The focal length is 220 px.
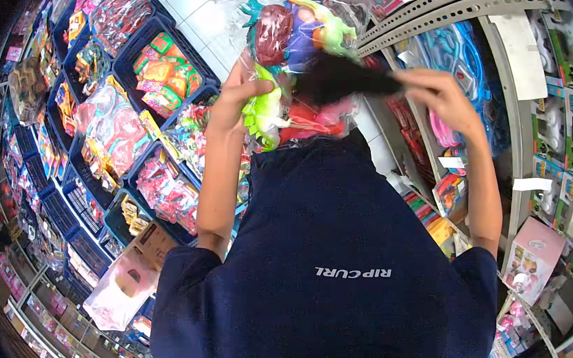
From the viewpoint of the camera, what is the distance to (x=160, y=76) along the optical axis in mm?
905

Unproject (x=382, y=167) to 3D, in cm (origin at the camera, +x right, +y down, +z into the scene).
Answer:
(72.7, -9.4, 152.0)

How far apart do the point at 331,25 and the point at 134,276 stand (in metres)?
1.171

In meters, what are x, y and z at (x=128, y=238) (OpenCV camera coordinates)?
(-1.329, 0.465, 1.377)

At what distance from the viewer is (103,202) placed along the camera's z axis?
53.01 inches

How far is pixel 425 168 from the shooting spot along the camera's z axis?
1.105 m

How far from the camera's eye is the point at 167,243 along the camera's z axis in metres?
1.110

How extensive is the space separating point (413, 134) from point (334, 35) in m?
1.005

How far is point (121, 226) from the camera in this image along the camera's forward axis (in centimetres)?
132.8

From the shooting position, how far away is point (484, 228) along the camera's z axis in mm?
237

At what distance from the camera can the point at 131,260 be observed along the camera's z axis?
2.723 ft

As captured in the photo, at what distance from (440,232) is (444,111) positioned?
0.957m

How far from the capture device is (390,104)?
0.987m

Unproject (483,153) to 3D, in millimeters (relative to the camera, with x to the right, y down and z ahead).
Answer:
(281, -42, 209)

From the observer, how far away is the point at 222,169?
314mm

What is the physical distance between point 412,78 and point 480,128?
12.6 centimetres
